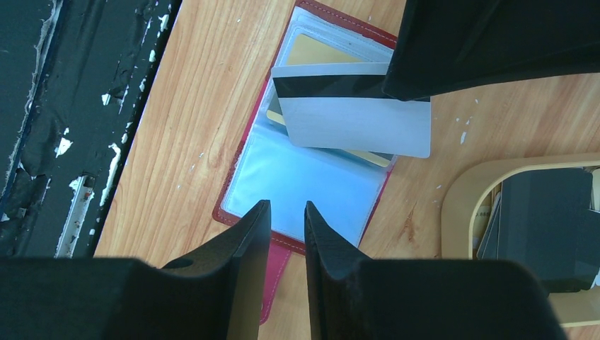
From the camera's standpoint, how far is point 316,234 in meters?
0.10

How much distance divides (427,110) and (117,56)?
0.20 metres

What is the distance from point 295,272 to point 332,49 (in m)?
0.15

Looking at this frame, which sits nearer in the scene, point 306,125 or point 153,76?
point 306,125

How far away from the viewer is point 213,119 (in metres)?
0.21

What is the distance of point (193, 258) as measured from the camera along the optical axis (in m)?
0.08

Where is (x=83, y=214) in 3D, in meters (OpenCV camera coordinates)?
(-0.150, 0.032, 0.212)

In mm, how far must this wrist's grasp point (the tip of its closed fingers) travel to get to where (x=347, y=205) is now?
71

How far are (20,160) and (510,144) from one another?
34.0 centimetres

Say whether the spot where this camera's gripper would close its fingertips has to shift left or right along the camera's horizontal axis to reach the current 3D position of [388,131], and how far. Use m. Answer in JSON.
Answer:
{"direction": "right", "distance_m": 0.054}

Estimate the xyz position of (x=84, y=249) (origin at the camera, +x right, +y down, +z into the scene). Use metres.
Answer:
(-0.152, 0.058, 0.215)

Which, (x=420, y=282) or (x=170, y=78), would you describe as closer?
(x=420, y=282)

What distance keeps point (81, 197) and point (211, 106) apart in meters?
0.11

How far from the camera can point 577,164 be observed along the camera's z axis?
18.1cm

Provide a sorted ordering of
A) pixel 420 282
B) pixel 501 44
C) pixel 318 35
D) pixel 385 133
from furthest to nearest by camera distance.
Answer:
pixel 318 35
pixel 385 133
pixel 501 44
pixel 420 282

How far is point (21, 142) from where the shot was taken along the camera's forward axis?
201 mm

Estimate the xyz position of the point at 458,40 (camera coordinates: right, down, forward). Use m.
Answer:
(0.055, -0.044, 0.103)

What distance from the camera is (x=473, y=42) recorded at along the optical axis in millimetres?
100

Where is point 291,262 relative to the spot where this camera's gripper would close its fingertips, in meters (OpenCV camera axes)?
(0.002, 0.049, 0.071)

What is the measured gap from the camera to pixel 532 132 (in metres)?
0.21

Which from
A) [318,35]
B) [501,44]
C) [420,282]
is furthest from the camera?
[318,35]

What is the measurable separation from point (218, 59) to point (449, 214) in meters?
0.18

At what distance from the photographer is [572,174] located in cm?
20.1

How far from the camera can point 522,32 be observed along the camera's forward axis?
0.09m

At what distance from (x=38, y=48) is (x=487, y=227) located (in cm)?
31.8

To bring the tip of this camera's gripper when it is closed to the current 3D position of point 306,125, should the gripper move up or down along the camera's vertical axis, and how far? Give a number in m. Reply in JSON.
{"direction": "up", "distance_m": 0.045}
